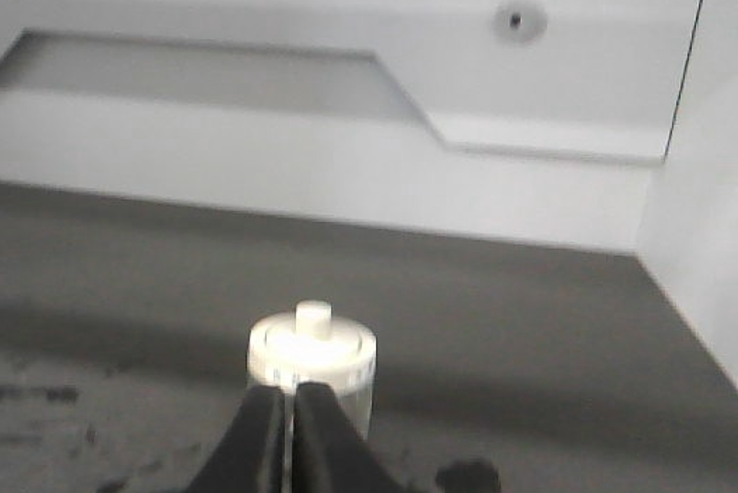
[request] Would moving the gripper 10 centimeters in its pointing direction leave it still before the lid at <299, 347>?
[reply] Yes.
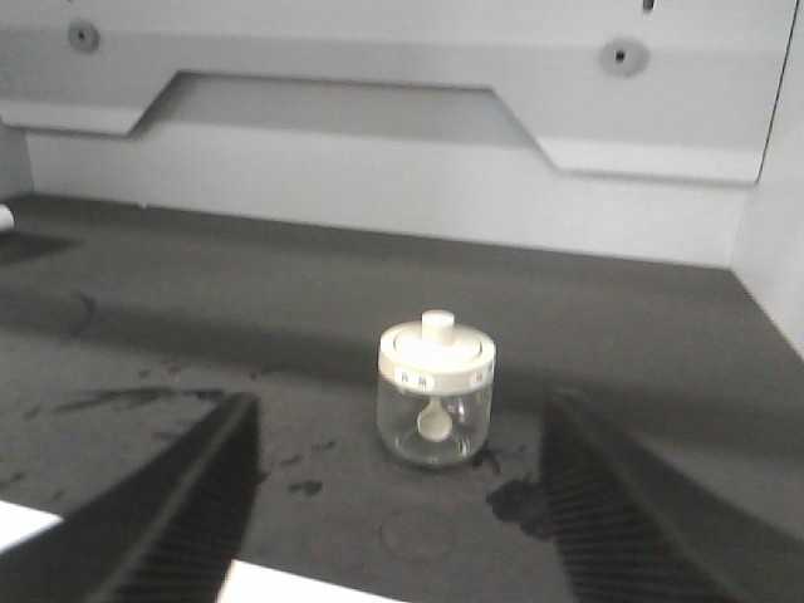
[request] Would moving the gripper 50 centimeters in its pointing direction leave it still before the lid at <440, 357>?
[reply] No.
